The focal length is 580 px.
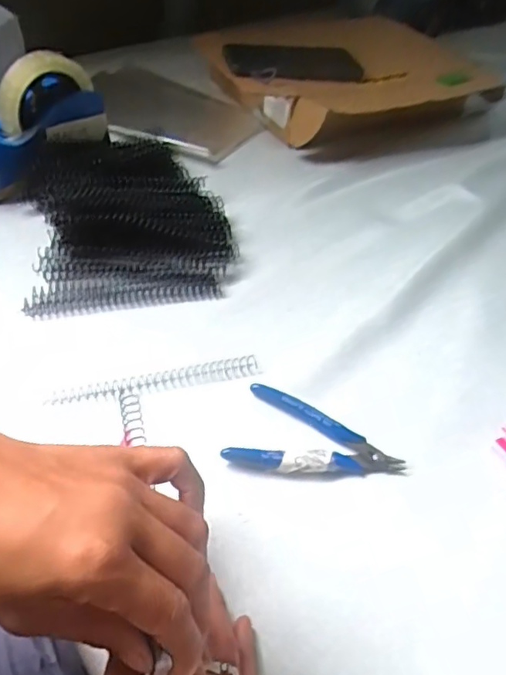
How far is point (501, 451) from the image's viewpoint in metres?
0.43

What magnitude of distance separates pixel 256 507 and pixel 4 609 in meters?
0.19

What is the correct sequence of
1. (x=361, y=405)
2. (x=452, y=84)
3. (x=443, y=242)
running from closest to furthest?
1. (x=361, y=405)
2. (x=443, y=242)
3. (x=452, y=84)

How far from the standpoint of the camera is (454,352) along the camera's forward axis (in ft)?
1.65

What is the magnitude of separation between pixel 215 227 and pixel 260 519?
29.0 centimetres

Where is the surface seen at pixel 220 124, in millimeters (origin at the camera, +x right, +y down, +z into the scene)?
(-43, -283, 774)

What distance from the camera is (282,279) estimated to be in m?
0.54

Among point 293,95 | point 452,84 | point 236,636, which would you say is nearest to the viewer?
point 236,636

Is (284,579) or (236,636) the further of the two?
(284,579)

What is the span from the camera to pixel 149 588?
221mm

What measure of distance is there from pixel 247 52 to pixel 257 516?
0.61 metres

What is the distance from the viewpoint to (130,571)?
21.7 cm

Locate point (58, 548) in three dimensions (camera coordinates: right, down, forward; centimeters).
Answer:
(-7.1, 7.7, 21.1)

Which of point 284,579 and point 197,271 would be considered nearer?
point 284,579

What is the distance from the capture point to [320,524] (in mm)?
382

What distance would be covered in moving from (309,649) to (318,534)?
6.8 centimetres

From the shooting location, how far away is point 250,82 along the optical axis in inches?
27.52

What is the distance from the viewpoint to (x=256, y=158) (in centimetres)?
70.8

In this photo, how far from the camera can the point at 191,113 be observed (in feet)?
2.61

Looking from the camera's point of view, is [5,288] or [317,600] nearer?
[317,600]

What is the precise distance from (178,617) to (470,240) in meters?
0.51

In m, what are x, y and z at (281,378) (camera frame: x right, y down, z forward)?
(0.022, 0.032, 0.462)

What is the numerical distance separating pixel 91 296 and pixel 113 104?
43.2cm
